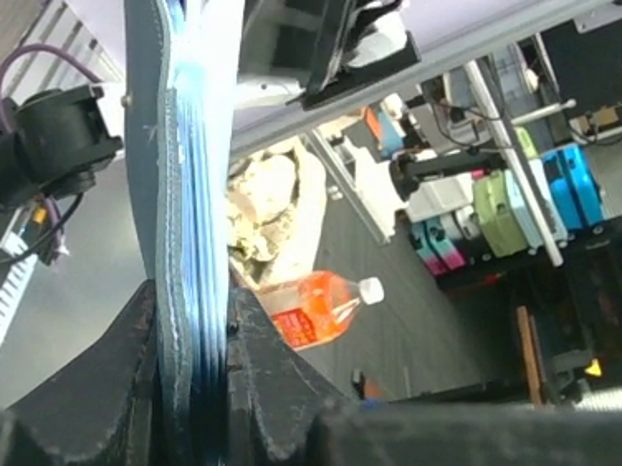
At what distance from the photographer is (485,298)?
5.798 metres

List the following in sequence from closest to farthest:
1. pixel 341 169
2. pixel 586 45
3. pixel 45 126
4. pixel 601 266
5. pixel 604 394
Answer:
1. pixel 45 126
2. pixel 586 45
3. pixel 341 169
4. pixel 604 394
5. pixel 601 266

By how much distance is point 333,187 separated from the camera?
1.548 metres

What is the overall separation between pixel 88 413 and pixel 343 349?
3468mm

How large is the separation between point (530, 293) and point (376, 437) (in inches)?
222.92

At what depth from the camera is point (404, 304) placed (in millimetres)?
4621

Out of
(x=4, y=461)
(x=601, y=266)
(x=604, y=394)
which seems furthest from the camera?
(x=601, y=266)

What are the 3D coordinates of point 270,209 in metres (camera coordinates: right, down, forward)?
(-0.061, -0.035, 1.028)

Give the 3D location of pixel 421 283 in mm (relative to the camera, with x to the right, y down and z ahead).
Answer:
(734, 343, 5125)

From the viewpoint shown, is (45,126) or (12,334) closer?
(45,126)

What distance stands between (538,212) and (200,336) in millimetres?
1092

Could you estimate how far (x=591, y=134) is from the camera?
209.89 inches

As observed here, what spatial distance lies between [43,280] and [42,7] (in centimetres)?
34.8

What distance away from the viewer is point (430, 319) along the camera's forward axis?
505.4 centimetres

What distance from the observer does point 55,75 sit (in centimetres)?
77.9

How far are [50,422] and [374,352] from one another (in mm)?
3855

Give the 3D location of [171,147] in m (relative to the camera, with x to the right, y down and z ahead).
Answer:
(-0.024, -0.014, 0.119)

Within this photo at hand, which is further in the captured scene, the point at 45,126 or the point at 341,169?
the point at 341,169

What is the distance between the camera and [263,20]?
0.267 m

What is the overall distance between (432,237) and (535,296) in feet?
2.975

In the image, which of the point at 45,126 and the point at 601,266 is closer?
the point at 45,126

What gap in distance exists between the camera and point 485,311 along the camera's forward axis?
5.948 metres

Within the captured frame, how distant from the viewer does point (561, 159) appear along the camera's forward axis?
4892 millimetres
